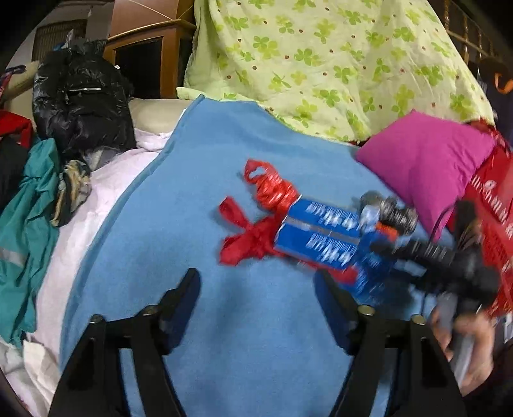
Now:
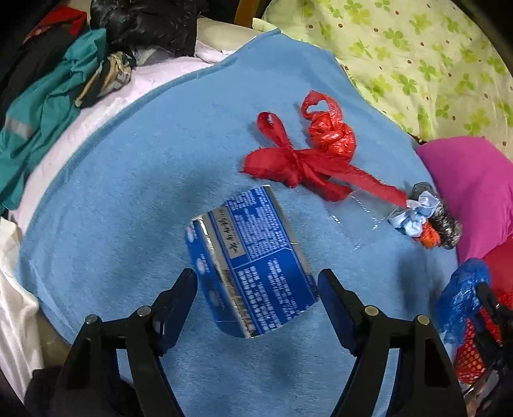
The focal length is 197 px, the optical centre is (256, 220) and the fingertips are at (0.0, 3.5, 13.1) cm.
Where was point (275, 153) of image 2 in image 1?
[241, 240]
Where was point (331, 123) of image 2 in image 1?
[272, 187]
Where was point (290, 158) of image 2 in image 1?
[251, 239]
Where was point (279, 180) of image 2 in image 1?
[251, 257]
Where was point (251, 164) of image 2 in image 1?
[226, 257]
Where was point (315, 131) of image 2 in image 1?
[262, 197]
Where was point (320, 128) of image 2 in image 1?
[265, 193]
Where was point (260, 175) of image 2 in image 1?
[236, 261]
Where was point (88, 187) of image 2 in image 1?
[102, 305]
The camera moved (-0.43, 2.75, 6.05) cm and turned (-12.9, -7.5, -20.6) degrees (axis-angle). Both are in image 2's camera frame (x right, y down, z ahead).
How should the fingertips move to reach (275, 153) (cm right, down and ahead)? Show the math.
Same point in image 1: (241, 240)
Lens distortion: too large to triangulate
Estimated depth: about 17.3 cm
Right of the camera: about 1.8 cm
Down from the camera: about -6.1 cm
From the fingertips = (right, down, depth) - fingertips = (1.8, -6.1, 17.3) - (0.0, 3.5, 13.1) = (1.8, -9.6, 4.2) cm
If I closed now, would that point be between the fingertips? no
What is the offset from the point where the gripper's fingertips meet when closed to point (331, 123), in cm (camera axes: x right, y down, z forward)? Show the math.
Same point in image 1: (272, 187)
Lens distortion: too large to triangulate
Estimated depth: about 22.3 cm
Right of the camera: about 9.9 cm
Down from the camera: about -12.6 cm
From the fingertips = (right, down, depth) - fingertips = (9.9, -12.6, 22.3) - (0.0, 3.5, 13.1) = (9.9, -16.1, 9.2) cm
If I closed now, would that point be between the fingertips? no
